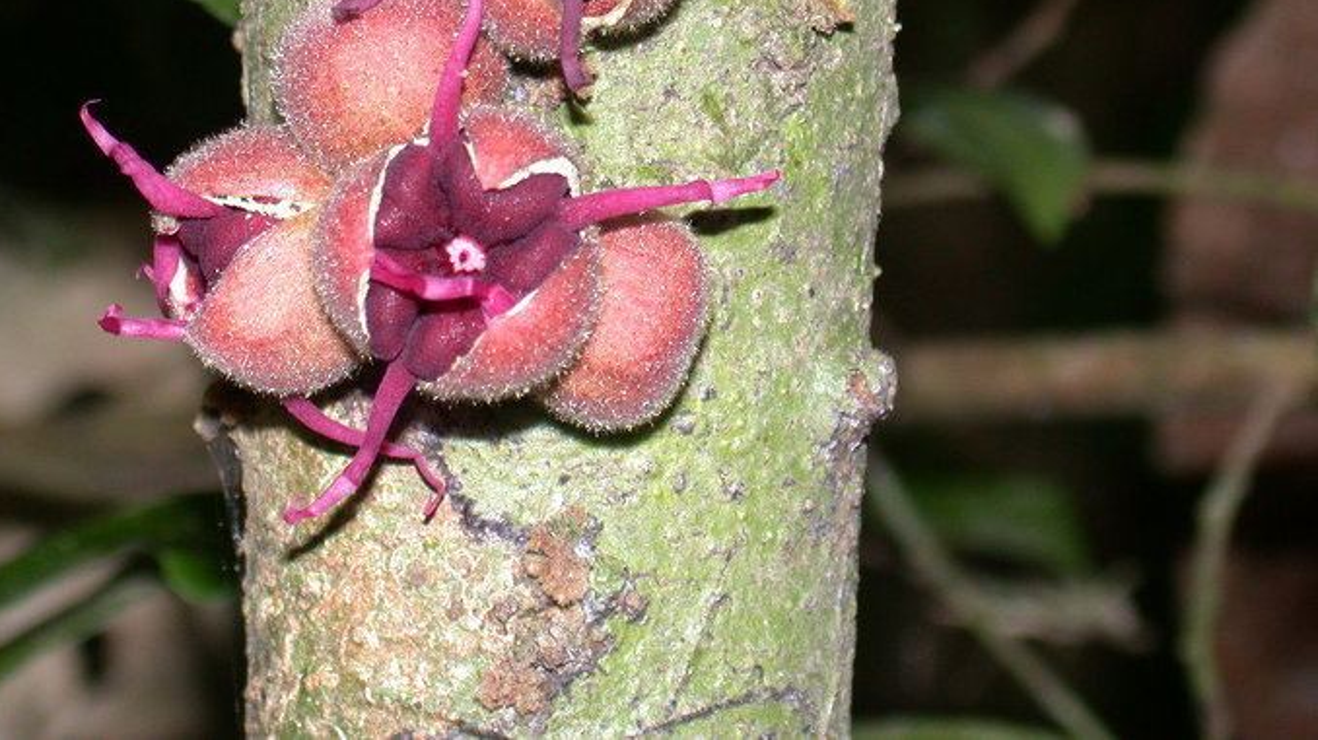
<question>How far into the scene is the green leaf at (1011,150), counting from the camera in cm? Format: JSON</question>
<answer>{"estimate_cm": 42.2}</answer>
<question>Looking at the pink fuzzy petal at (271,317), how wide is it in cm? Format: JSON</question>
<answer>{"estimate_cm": 1.3}</answer>
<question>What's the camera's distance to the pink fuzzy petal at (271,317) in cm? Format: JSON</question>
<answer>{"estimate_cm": 22.6}</answer>
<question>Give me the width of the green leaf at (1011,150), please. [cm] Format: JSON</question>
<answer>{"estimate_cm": 1.5}</answer>
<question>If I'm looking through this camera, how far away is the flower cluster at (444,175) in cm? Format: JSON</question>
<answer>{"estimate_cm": 21.9}</answer>
